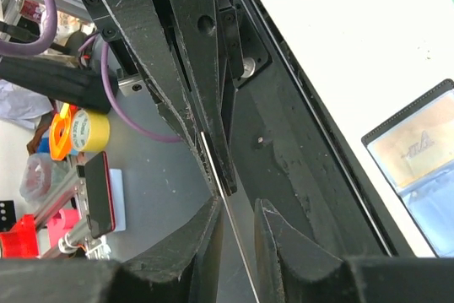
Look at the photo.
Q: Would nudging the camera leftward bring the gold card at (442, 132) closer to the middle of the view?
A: no
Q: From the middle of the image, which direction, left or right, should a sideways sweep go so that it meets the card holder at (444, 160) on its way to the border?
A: right
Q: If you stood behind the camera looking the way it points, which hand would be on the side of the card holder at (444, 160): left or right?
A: right
